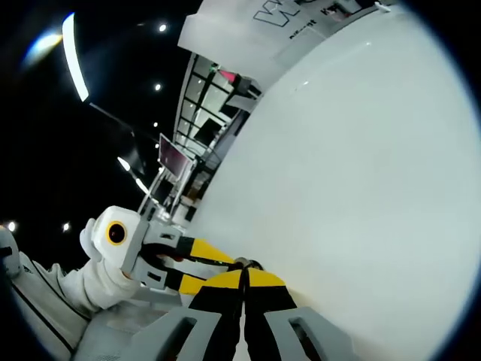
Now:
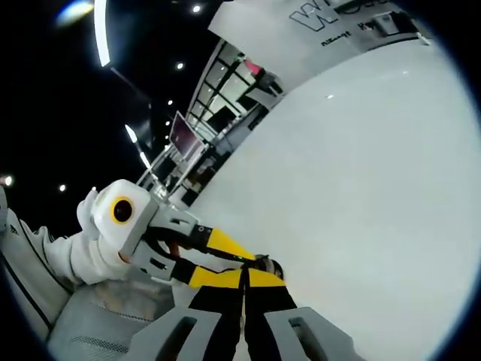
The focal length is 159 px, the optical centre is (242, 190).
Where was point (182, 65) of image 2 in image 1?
[159, 86]
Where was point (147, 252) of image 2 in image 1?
[144, 267]
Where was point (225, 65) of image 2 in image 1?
[201, 78]
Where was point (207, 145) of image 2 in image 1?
[195, 161]
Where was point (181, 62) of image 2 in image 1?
[158, 83]
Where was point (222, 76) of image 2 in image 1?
[200, 89]
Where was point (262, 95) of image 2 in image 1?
[242, 100]
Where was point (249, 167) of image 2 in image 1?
[233, 174]
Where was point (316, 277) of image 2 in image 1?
[292, 269]
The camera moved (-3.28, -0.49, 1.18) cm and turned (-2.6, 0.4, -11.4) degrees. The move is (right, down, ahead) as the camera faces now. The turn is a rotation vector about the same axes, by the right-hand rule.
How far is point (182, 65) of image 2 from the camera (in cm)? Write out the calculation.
Match in image 1: (159, 86)
Lens distortion: too large to triangulate
Depth by eye ≈ 225.1 cm
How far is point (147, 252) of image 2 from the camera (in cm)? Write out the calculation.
Match in image 1: (144, 267)
Lens distortion: too large to triangulate
Depth by eye ≈ 13.3 cm
